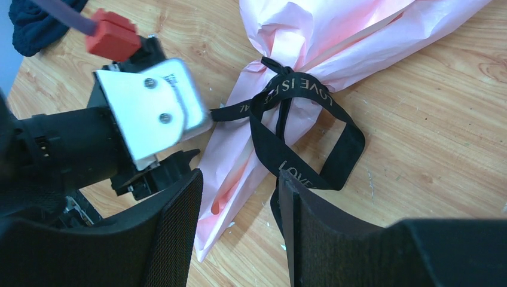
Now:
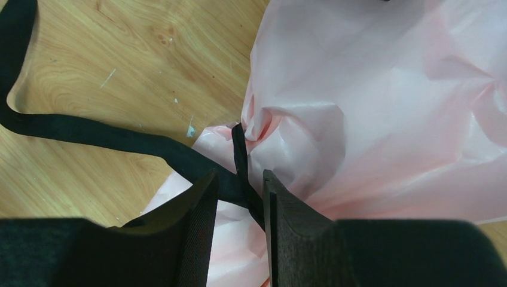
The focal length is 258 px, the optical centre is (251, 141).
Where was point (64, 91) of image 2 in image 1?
hidden
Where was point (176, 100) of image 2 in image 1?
[210, 89]
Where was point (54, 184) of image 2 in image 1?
hidden
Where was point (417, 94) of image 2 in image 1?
[351, 29]
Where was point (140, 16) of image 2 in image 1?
[185, 42]
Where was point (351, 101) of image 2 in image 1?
[310, 44]
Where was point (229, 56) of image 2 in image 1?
[242, 51]
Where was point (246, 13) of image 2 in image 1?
hidden
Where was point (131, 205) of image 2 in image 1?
hidden
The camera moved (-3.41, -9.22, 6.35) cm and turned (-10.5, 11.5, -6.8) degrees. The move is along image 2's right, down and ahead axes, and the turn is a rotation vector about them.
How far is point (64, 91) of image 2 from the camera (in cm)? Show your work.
In image 1: hidden, so can't triangulate
Depth ≈ 24.0 cm
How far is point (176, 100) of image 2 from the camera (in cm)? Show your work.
In image 1: (210, 89)
Lens distortion: small
Without the rotation = (210, 89) rotated by (10.5, -11.5, 6.8) degrees = (160, 24)
Parallax in y = 24 - 100 = -76 px
Pixels from centre = 24 - 141 = -117 px
Depth = (focal length * move down - pixels from centre * move ahead) / parallax = (258 * (-9.22) - (-117) * 6.35) / (-76) = (-2378.76 - (-742.95)) / (-76) = -1635.81 / (-76) = 21.5 cm
